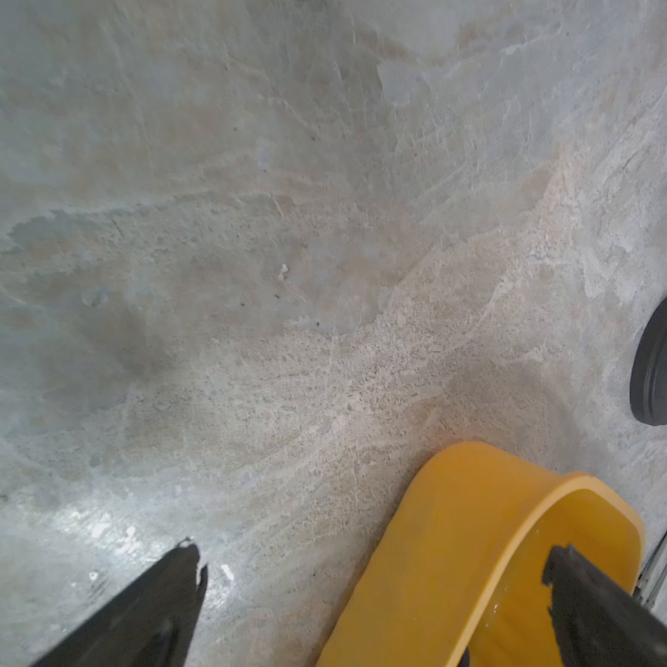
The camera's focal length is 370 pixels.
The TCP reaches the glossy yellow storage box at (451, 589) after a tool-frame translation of 3 cm right, 6 cm down and 3 cm forward.
